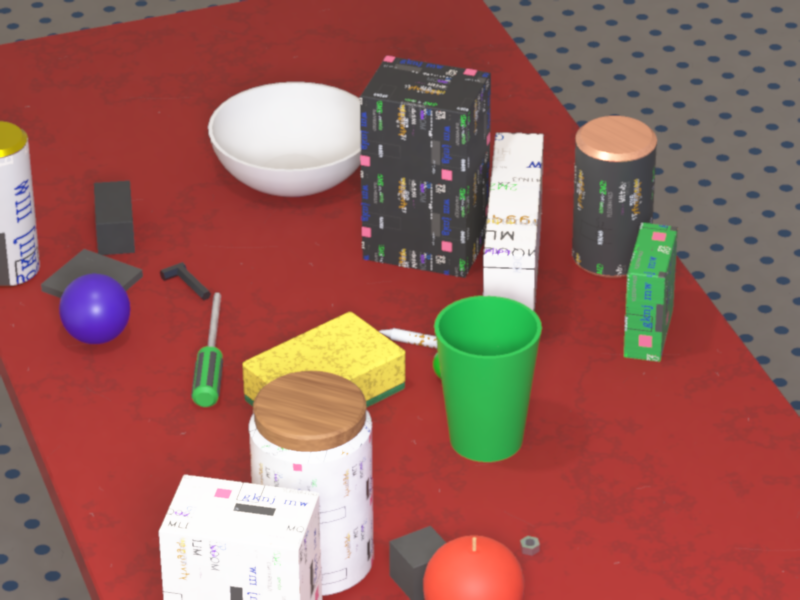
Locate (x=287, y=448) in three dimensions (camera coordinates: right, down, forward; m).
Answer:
(-0.078, 0.103, 2.040)

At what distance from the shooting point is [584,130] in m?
2.40

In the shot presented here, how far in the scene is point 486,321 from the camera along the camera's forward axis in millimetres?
2243

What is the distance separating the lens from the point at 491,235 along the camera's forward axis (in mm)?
2338

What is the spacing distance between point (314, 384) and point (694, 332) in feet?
1.39

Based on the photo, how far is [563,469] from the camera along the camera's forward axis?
2235mm

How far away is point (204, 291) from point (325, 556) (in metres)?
0.39

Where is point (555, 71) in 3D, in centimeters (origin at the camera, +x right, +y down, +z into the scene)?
(21.7, -31.9, 411.2)

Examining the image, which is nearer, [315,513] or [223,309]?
[315,513]

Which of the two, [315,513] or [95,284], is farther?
[95,284]

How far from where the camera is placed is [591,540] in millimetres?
2167

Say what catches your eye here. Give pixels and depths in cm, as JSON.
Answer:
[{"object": "ball", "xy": [94, 309], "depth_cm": 233.2}, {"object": "box", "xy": [650, 292], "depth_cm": 230.8}]

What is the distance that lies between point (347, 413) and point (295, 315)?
1.173 ft

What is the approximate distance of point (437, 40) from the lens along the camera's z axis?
2.76m

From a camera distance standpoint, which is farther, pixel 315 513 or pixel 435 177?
pixel 435 177

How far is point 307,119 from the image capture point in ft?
8.54

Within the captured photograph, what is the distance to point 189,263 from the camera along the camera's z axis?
8.076 ft

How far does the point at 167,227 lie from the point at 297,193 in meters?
0.12
